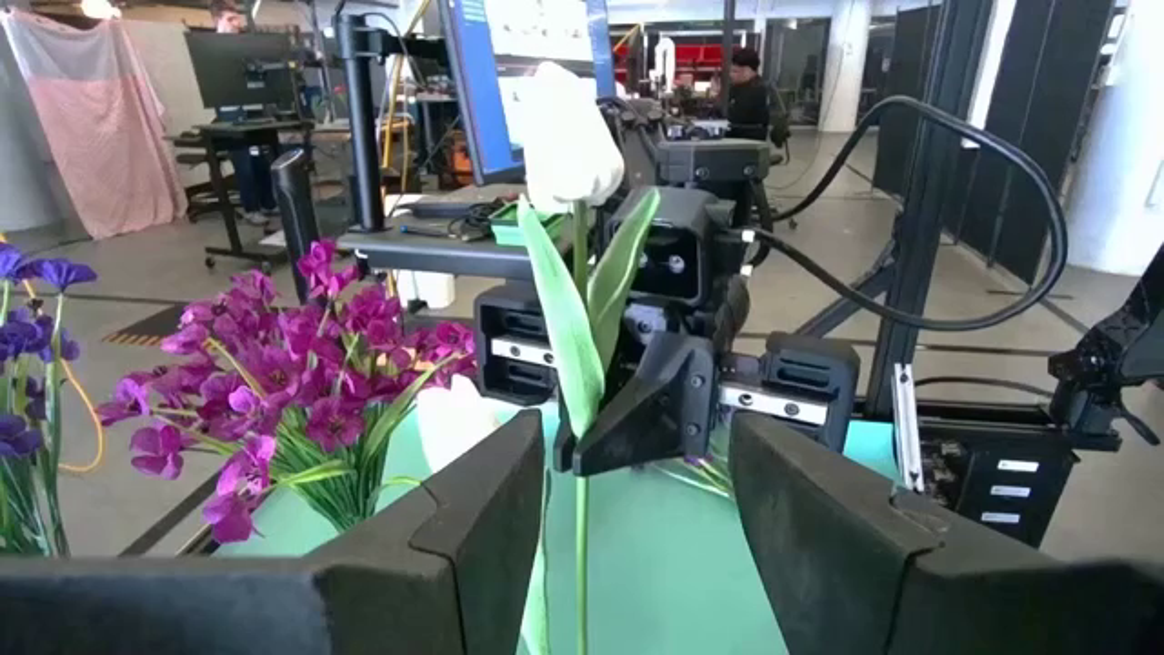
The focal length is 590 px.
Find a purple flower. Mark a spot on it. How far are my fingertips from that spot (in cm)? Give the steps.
Where the fingertips would meet: at (642, 436), depth ≈ 11.0 cm
Purple flower: at (155, 443), depth ≈ 31.0 cm
Forward = object depth - fingertip depth = 31.0 - 11.0 = 20.0 cm
Right of the fingertips ≈ -24.0 cm
Down from the fingertips ≈ 3.9 cm
Total distance = sqrt(forward^2 + right^2 + down^2) = sqrt(20.0^2 + (-24.0)^2 + 3.9^2) = 31.5 cm
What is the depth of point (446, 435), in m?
0.23
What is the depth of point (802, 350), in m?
0.26
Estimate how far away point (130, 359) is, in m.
2.83
